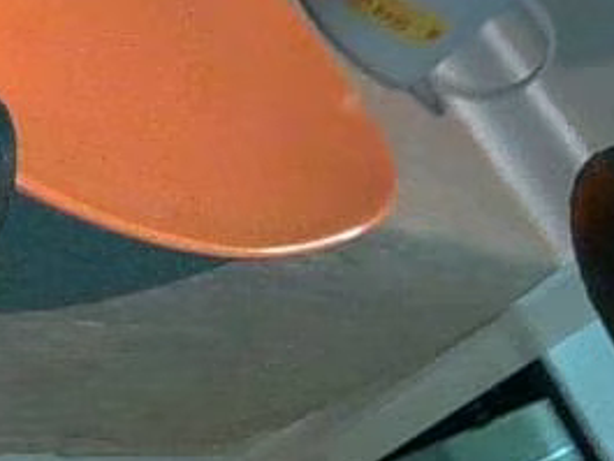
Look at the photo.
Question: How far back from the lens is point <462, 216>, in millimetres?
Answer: 380 mm.

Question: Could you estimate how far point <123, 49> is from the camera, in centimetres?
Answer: 27 cm.

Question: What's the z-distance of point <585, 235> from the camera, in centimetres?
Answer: 10 cm.

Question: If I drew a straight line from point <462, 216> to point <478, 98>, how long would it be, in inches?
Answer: 5 in.

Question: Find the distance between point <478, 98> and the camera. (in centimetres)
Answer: 48 cm.

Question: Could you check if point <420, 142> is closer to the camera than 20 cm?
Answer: Nope.

